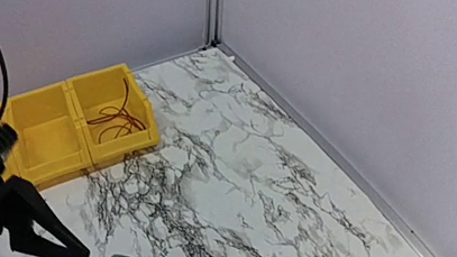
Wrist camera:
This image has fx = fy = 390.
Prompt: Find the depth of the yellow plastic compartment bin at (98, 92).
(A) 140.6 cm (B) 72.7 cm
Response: (B) 72.7 cm

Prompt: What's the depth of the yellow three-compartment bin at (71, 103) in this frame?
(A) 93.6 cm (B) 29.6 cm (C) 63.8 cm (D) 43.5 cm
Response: (C) 63.8 cm

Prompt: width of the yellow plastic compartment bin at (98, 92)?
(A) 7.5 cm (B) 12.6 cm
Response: (B) 12.6 cm

